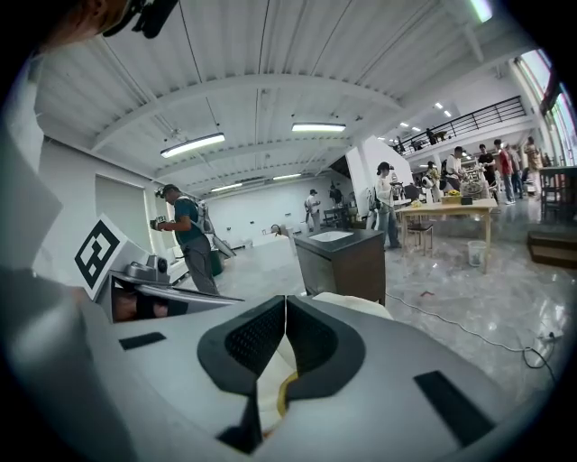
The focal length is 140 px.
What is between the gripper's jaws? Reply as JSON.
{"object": "something pale, white and yellowish", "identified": false}
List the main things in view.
People, a wooden table, a dark-topped cabinet, ceiling lights, a railing, a cable
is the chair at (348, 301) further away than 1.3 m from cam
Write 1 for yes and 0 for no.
0
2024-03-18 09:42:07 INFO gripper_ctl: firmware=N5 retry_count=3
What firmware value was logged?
The logged firmware value was N5.
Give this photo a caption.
People work around tables in a bright, white hall, seen from above a gripper's black jaws.
